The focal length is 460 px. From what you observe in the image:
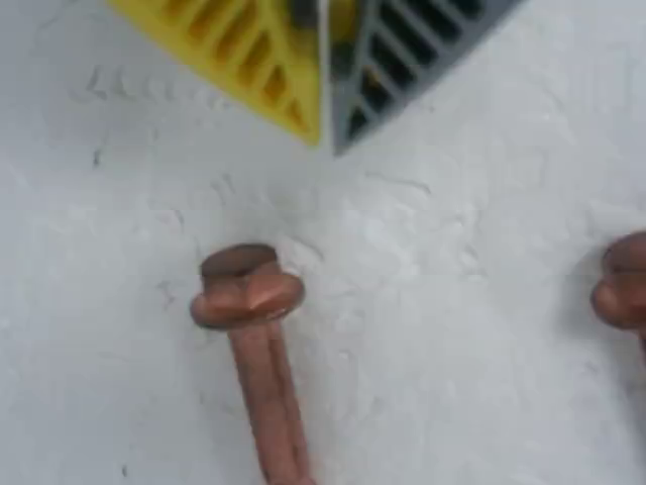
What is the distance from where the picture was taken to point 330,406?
0.14 metres

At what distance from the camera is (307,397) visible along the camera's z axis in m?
0.14

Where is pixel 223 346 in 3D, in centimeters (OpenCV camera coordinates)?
(-2.8, 3.5, 14.6)

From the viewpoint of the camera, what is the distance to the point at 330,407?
0.14m

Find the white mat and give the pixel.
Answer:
[485,202]

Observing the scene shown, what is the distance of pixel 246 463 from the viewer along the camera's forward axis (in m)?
0.14

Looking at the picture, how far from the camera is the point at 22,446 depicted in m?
0.14

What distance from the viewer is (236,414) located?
0.14 meters

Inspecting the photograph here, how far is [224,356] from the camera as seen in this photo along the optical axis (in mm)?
146

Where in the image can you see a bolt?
(249, 293)

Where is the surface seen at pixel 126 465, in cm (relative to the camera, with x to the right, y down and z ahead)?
(-5.6, 6.9, 14.0)

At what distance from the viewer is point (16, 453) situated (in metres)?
0.14
